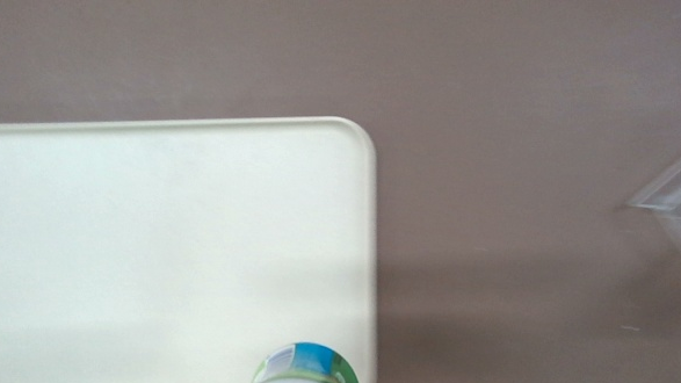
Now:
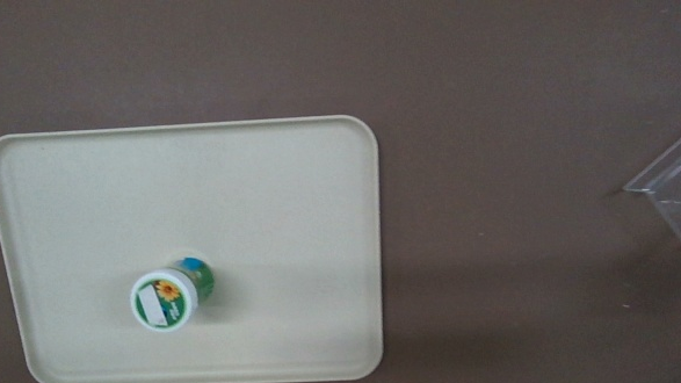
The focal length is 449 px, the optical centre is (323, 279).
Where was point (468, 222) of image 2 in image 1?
[467, 235]
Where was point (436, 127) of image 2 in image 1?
[436, 132]
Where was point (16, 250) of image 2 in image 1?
out of view
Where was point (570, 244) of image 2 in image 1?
[573, 261]
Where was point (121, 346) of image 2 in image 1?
[80, 367]
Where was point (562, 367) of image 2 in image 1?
out of view
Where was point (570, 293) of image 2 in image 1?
[572, 312]
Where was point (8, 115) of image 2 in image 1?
out of view
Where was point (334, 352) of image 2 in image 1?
hidden
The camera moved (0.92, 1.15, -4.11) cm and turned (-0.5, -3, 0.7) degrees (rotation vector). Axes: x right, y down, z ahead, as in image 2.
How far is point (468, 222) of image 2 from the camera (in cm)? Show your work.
Match in image 1: (467, 235)
Lens distortion: small
Without the rotation = (467, 235) rotated by (0.5, 3, -0.7) degrees = (493, 228)
Shift in x = 493 − 468 = 25 px
Pixels from centre = 493 − 323 = 170 px
Depth = (focal length × move right − pixels from centre × move ahead) / shift = (449 × 0.92 − 170 × (-4.11)) / 25 = (413.08 − (-698.7)) / 25 = 1111.78 / 25 = 44.5 cm
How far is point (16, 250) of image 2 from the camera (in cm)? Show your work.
Match in image 1: out of view, so can't triangulate
Depth ≈ 45.0 cm
